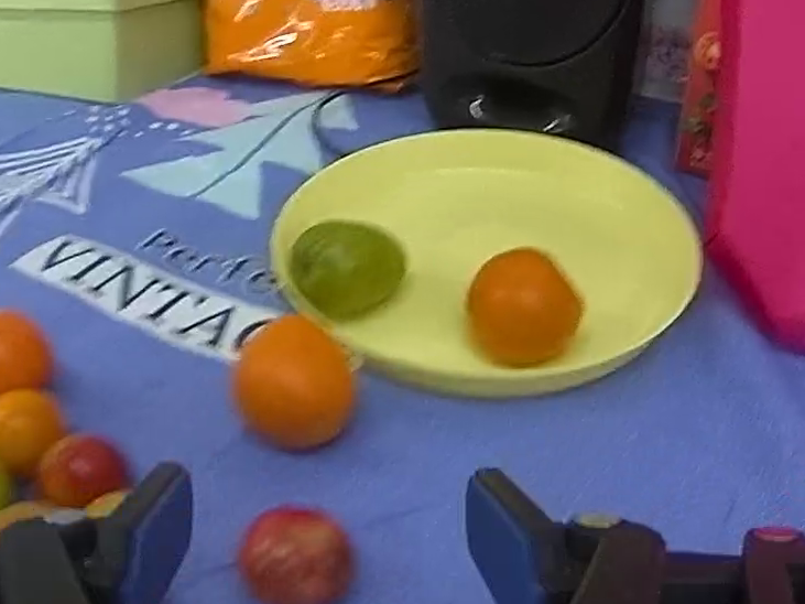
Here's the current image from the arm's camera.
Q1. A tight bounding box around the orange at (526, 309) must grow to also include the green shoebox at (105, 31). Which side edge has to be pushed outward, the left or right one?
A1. Left

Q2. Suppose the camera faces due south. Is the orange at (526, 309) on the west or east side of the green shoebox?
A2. West

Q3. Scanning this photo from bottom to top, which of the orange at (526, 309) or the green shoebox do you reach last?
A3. The green shoebox

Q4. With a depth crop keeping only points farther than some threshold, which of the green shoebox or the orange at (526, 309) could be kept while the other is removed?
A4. The green shoebox

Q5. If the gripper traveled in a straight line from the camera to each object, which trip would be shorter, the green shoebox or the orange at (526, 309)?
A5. The orange

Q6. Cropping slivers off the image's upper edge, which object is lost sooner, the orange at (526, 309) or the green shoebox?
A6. The green shoebox

